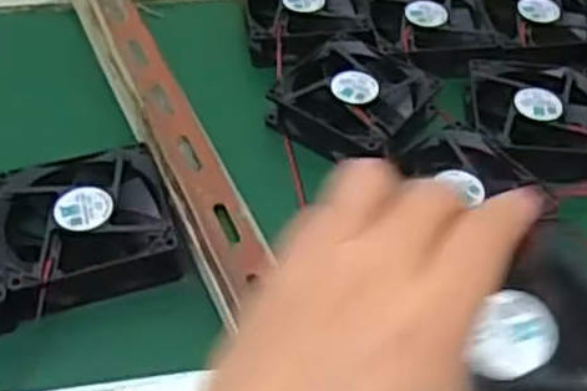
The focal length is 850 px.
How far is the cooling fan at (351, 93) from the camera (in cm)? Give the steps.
Edge pixels: (266, 95), (435, 95)
Real size ≈ 10.3 cm
Apparent size = 435 − 266 = 169 px
Distance from the camera = focal length × real size ÷ apparent size = 850 × 10.3 ÷ 169 = 51.8 cm
